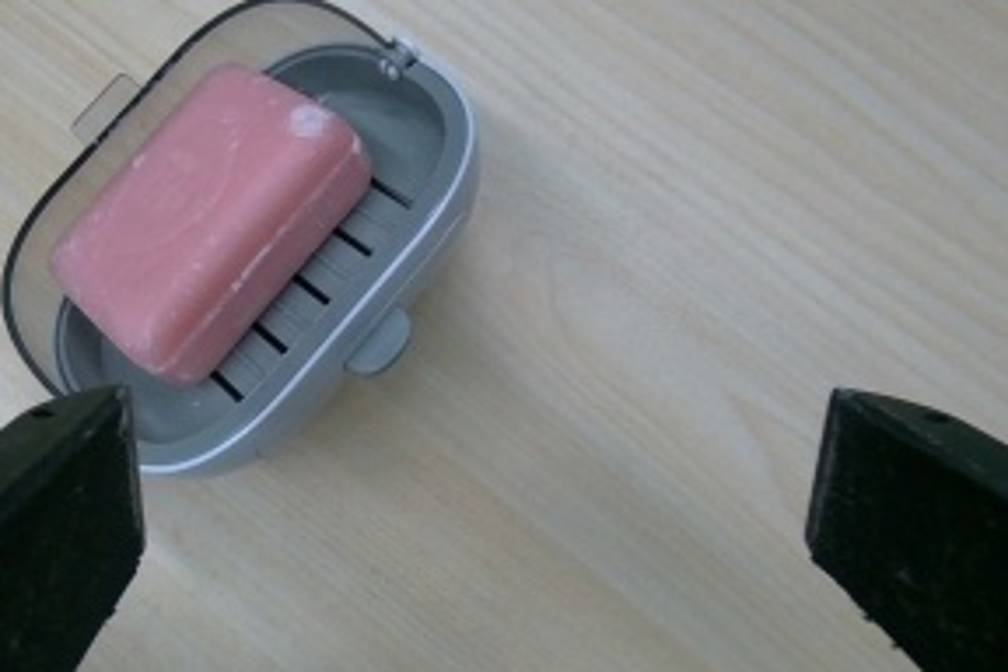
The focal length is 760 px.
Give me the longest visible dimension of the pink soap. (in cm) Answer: 7.4
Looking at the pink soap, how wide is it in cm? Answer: 4.9
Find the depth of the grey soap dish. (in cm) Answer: 18.5
